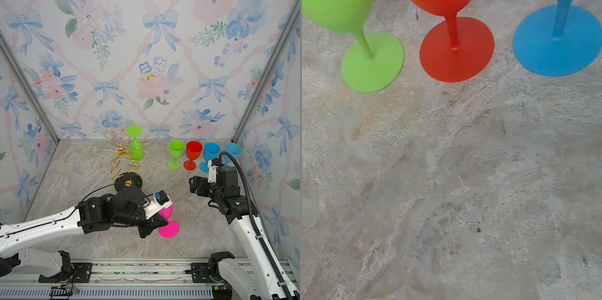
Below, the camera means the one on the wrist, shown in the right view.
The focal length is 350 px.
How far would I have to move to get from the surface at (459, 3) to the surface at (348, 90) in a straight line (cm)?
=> about 16.0 cm
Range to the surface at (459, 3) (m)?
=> about 0.286 m
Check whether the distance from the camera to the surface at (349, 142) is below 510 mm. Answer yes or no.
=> yes
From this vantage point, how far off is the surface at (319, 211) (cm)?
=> about 33.3 cm
